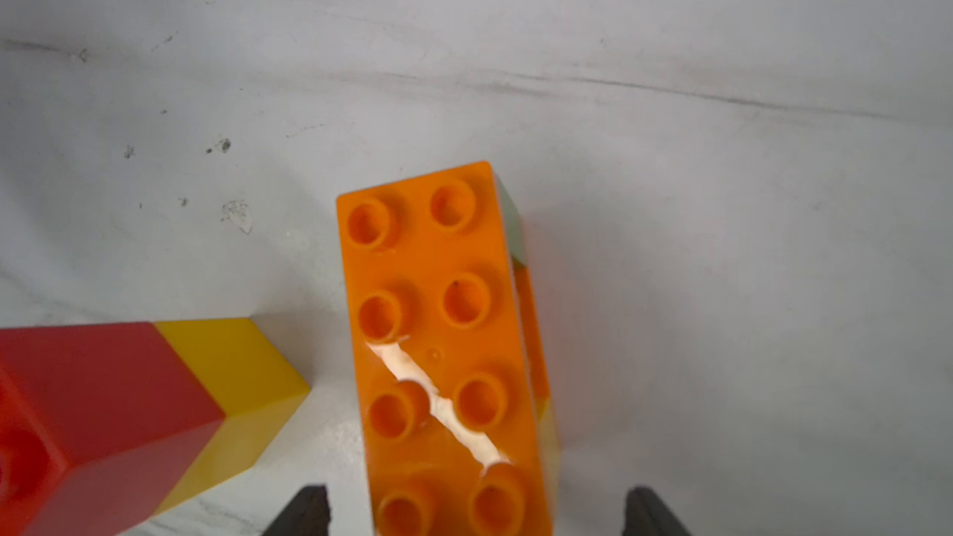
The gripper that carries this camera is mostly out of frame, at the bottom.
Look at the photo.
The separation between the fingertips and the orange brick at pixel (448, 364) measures 3.3 cm.
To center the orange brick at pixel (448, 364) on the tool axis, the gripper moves 0.5 cm left and 3.2 cm up.
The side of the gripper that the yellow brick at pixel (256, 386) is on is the left.
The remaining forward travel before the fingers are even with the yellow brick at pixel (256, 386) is 4.1 cm.
